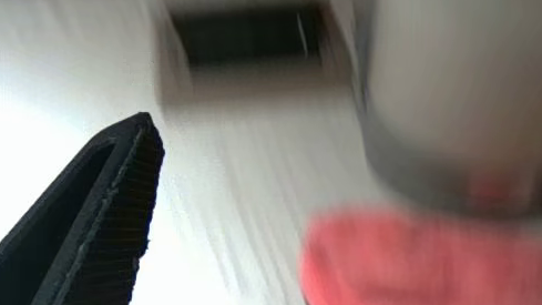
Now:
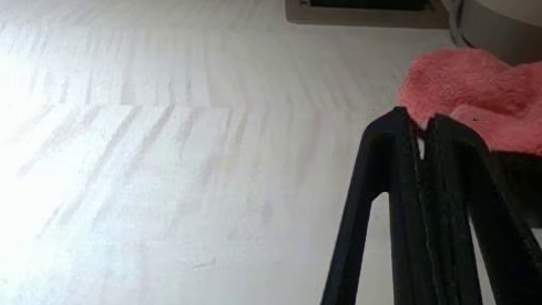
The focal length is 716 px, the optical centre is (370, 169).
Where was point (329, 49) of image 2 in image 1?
[212, 164]
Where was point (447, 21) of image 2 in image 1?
[351, 87]
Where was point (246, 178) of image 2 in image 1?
out of view
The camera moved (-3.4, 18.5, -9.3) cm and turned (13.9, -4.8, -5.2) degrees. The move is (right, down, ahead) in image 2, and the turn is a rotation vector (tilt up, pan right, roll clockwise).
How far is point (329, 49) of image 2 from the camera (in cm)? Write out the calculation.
In image 1: (212, 164)
Lens distortion: small
Corrected for the turn = (212, 164) rotated by (-13.9, 4.8, 5.2) degrees = (264, 328)
Parallax in y = 328 - 49 = 279 px
Pixels from centre = 328 - 169 = 159 px
Depth = (focal length · move down - pixels from centre · move ahead) / parallax = (716 · 18.5 - 159 · (-9.3)) / 279 = (13246 - (-1478.7)) / 279 = 14724.7 / 279 = 52.8 cm
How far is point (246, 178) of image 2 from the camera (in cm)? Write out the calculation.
In image 1: out of view, so can't triangulate
Depth ≈ 37.1 cm
